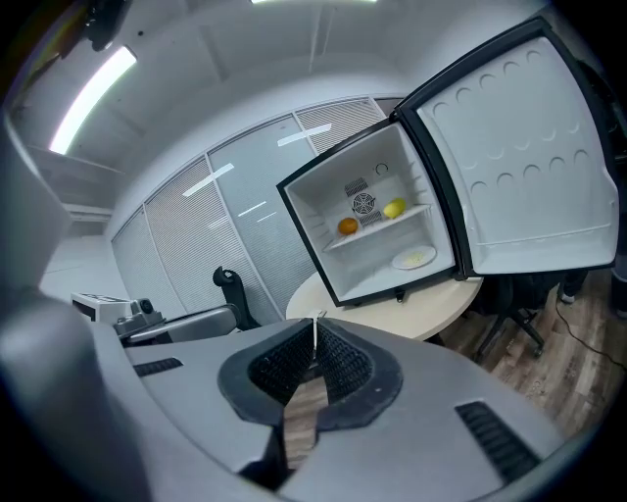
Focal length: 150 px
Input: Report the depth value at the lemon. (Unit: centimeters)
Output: ~42.3 cm
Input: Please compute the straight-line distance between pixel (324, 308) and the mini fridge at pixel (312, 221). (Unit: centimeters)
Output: ~36.2 cm
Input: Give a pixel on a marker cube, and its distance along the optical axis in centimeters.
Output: I'd need a view that shows the marker cube, and this one doesn't.
